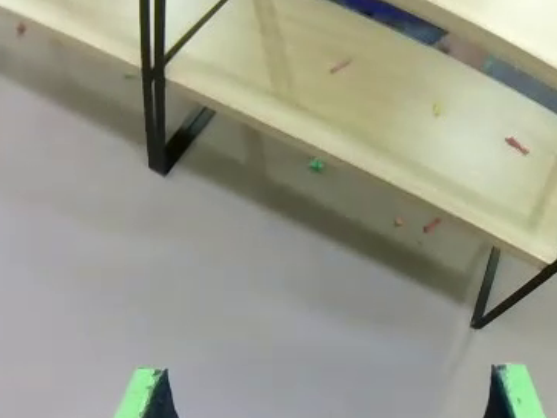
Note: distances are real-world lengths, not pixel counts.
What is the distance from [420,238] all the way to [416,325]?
0.109m

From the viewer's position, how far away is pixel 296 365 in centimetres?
53.5

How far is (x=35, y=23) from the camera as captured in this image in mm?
508

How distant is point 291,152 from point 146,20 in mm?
280

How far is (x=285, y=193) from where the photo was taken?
0.634 metres

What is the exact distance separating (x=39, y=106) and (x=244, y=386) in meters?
0.424

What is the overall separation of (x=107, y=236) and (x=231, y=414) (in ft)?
0.747

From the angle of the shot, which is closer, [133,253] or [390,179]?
[390,179]

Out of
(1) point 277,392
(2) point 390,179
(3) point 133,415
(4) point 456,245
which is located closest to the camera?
(3) point 133,415

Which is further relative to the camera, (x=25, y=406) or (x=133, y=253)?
(x=133, y=253)

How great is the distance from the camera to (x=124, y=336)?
525 millimetres

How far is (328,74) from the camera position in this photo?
518mm

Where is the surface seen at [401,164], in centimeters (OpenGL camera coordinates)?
(10.8, 3.9, -47.5)

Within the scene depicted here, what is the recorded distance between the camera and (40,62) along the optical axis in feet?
2.239

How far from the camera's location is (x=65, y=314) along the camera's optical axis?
1.727ft

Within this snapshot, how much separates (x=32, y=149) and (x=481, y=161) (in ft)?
1.637

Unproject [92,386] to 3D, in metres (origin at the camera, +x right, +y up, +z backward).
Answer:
(-0.182, -0.169, -0.495)

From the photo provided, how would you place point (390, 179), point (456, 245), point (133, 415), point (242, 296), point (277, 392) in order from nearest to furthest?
1. point (133, 415)
2. point (390, 179)
3. point (277, 392)
4. point (242, 296)
5. point (456, 245)

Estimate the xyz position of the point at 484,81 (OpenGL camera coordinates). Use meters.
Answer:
(0.218, 0.138, -0.551)

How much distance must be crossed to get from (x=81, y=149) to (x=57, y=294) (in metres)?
0.181

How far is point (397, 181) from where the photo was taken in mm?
465

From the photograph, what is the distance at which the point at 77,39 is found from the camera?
1.638ft

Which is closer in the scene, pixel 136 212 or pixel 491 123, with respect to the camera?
pixel 491 123
